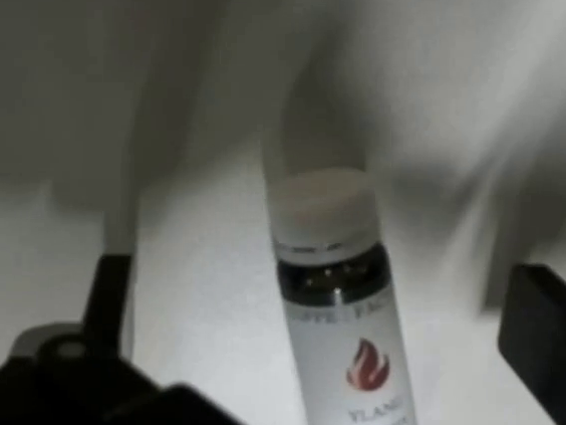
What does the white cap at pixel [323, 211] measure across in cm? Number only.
2.1
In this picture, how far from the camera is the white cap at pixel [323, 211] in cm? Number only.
14.6
